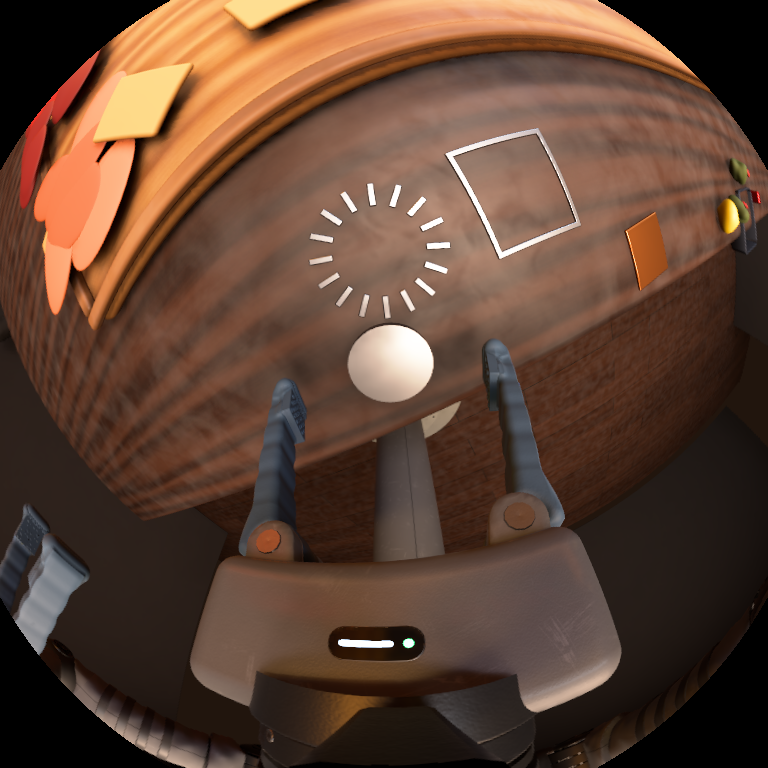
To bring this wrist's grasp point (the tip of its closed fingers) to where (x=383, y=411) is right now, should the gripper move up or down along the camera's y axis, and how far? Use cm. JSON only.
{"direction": "down", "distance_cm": 2.8}

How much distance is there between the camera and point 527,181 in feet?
0.44

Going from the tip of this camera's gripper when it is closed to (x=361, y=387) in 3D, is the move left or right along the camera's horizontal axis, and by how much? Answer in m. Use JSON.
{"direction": "left", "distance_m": 0.022}

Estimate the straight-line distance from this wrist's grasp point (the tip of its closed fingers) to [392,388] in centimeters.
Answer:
3.7

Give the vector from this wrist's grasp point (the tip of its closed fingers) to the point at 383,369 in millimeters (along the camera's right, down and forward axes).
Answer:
(-4, -7, 28)

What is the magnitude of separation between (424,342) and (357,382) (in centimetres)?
6.1

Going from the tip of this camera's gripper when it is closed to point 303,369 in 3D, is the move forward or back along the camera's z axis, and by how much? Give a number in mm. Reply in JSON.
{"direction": "forward", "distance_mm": 36}

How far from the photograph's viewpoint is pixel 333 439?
25.0cm

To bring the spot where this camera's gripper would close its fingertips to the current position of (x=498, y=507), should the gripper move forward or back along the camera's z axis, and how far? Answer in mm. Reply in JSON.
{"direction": "back", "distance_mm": 111}

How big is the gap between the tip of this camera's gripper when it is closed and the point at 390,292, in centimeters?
6.2

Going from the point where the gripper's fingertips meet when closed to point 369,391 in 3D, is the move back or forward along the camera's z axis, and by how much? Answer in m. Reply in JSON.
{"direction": "forward", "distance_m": 0.038}

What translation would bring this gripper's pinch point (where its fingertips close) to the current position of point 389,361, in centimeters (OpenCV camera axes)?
(0.1, -1.3, 2.5)

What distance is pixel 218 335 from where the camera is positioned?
0.20 meters

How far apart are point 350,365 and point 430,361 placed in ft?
0.20

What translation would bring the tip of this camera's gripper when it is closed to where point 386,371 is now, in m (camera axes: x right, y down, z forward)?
(-0.002, -0.006, 0.029)

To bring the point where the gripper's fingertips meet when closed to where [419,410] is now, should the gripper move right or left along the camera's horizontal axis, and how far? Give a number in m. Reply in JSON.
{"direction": "right", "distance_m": 0.028}

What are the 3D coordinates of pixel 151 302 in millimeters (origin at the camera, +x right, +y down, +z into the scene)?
(-222, -78, 175)

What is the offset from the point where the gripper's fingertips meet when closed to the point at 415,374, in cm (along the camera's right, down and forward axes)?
(2.1, -0.4, 3.0)

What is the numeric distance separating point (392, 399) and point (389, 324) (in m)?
0.06

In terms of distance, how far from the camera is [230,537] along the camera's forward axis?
73.45 inches
